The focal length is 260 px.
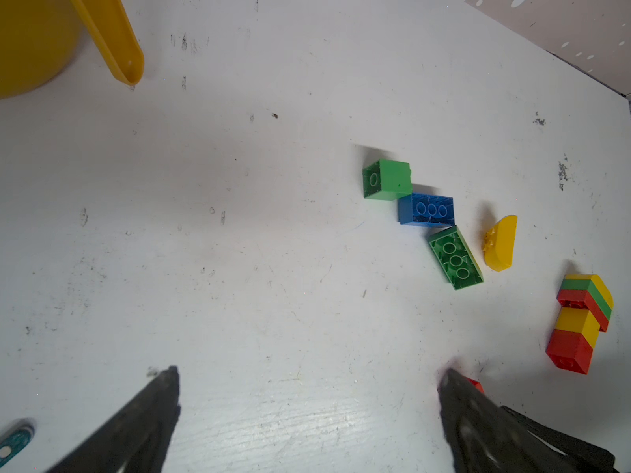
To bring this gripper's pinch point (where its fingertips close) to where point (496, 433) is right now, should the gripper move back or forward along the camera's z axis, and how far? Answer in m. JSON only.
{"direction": "back", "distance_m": 0.025}

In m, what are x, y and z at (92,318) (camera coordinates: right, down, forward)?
(-0.161, 0.055, 0.187)

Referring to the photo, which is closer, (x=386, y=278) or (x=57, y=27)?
(x=57, y=27)

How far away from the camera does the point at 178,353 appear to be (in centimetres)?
20.7

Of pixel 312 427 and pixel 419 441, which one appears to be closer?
pixel 312 427

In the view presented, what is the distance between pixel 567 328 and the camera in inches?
15.41

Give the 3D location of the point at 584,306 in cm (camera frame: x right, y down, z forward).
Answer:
(38.2, 9.3, 39.2)

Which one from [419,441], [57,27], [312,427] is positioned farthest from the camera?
[419,441]

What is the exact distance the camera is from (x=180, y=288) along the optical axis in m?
0.21

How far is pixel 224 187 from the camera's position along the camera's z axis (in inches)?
9.21

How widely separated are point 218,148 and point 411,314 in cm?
25.8

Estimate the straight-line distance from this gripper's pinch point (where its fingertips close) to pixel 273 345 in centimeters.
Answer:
15.1

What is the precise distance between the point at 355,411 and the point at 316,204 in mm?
193

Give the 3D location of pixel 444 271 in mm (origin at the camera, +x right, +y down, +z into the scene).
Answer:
(152, 39, 319)

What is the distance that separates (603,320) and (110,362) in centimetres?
60.2

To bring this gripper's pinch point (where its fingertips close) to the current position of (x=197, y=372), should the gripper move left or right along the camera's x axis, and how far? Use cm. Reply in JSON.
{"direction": "left", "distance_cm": 9.1}

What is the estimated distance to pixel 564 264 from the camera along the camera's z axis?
1.425ft

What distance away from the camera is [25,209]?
178 mm

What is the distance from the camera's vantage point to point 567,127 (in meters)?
0.49

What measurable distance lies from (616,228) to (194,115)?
73.2cm

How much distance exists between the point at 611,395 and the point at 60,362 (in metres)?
0.72

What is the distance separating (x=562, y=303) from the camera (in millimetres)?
415

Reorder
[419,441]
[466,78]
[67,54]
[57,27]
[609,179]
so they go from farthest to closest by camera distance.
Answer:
[609,179], [466,78], [419,441], [67,54], [57,27]

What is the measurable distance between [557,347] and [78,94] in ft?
1.98

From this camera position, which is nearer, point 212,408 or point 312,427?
point 212,408

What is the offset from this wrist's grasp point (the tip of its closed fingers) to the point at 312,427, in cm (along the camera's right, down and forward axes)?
(0.0, 11.3, 14.7)

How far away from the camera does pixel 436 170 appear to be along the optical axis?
34.4 cm
